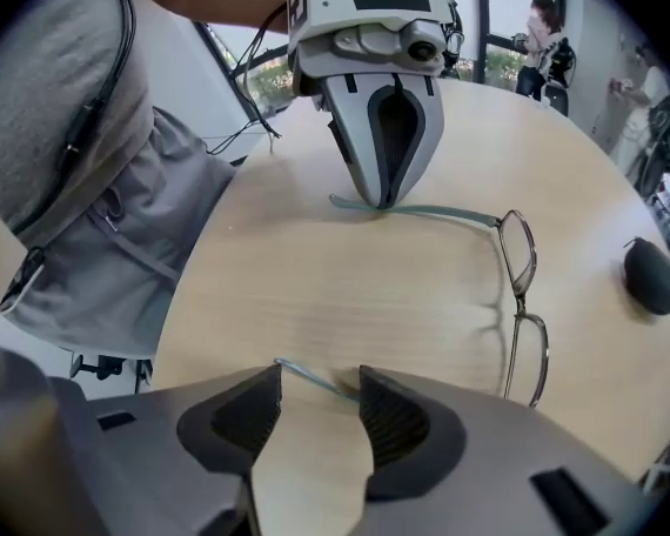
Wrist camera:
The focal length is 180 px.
distance from camera to the spot at pixel 295,343 (metres)? A rough figure will do. Format: JSON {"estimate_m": 0.13}
Quick one: the spot at pixel 233,282 or the spot at pixel 439,266, which is farther out from the camera? Format: JSON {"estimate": "spot at pixel 233,282"}
What's the depth to the spot at pixel 454,329 (metres)? A rough figure will do. Format: JSON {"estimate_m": 0.11}
What distance is there between the spot at pixel 233,282 and the spot at pixel 295,343 (metres)? A rough figure will do. Format: JSON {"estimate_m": 0.10}
How far away from the viewer does the spot at pixel 202,281 sit (metres)? A rough figure will do. Format: JSON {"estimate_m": 0.18}
Need depth of the spot at pixel 421,138 from the camera. Report lengths in metres. A rough figure will do. Format: JSON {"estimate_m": 0.12}
How far back from the lens is the spot at pixel 323,151 (metres)? A rough figure will do. Format: JSON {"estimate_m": 0.24}
